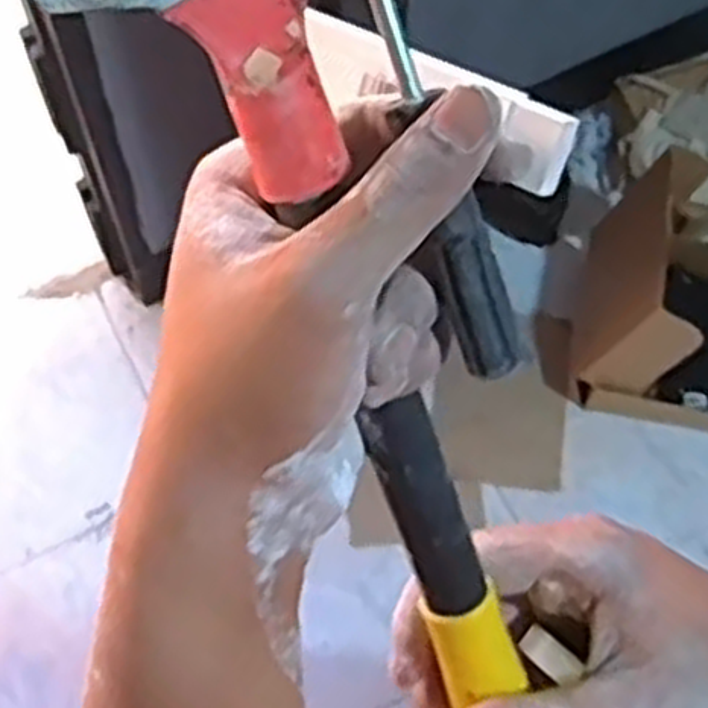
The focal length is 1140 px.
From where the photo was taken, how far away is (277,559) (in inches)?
12.71

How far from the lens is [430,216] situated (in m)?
0.29

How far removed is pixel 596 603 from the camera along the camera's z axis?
15.12 inches

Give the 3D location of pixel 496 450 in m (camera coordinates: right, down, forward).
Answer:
(0.210, 0.140, 1.715)

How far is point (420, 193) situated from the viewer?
0.28 m

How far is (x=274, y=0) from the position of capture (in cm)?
28.8

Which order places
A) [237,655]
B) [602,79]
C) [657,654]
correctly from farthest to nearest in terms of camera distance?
[602,79]
[657,654]
[237,655]

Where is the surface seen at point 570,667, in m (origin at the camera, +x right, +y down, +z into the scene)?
(0.072, 0.104, 0.396)

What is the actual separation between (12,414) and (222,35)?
141.9cm

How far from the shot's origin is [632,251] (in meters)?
1.60

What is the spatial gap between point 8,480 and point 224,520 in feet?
4.48

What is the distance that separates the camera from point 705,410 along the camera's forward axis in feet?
5.30

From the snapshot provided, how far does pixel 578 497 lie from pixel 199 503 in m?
1.33

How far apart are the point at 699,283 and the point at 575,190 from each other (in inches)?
10.29

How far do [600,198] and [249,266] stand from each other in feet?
5.36

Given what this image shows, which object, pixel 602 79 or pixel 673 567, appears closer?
pixel 673 567

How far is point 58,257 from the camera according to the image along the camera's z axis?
179.2cm

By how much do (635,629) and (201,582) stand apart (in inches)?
5.94

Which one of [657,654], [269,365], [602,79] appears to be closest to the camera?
[269,365]

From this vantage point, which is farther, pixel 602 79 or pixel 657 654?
pixel 602 79

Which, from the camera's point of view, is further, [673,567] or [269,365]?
[673,567]

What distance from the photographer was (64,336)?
5.471 ft

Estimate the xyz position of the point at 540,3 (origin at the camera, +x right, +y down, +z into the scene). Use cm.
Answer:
(28.1, -52.9, 168.5)
